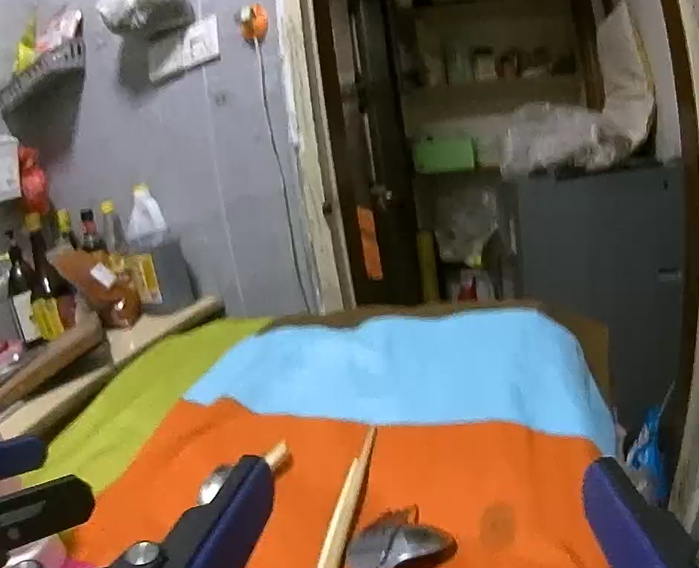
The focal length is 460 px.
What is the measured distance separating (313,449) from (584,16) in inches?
78.03

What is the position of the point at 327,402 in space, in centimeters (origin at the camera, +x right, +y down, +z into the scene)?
(-1.9, 9.7, 36.9)

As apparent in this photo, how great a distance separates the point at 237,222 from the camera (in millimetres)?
846

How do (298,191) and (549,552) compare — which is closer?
(549,552)

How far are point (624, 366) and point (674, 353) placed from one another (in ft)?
0.504

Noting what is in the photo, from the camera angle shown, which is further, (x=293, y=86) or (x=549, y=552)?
(x=293, y=86)

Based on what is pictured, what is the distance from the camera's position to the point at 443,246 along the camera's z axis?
1.997 meters

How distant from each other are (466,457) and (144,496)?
0.234 meters

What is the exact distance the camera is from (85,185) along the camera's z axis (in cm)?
93.6

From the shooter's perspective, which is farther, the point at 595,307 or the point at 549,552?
the point at 595,307

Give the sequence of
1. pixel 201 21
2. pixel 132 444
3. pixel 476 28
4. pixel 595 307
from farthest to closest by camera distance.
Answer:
pixel 476 28, pixel 595 307, pixel 201 21, pixel 132 444

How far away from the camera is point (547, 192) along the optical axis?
99.5cm

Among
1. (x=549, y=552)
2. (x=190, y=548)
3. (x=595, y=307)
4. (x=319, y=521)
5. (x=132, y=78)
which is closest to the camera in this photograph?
(x=190, y=548)

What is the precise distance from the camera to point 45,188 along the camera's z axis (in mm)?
915

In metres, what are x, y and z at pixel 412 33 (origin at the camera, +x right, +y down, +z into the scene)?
(0.232, -1.104, 1.783)

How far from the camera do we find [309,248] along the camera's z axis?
2.704 ft

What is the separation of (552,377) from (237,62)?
75.1cm

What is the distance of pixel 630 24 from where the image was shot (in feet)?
3.592

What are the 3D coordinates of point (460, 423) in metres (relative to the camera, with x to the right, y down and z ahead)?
(0.075, 0.096, 0.298)

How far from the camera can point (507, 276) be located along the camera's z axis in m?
1.462

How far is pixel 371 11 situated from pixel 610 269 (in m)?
1.166

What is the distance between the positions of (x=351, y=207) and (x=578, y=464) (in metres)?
0.722

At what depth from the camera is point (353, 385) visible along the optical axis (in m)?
0.383
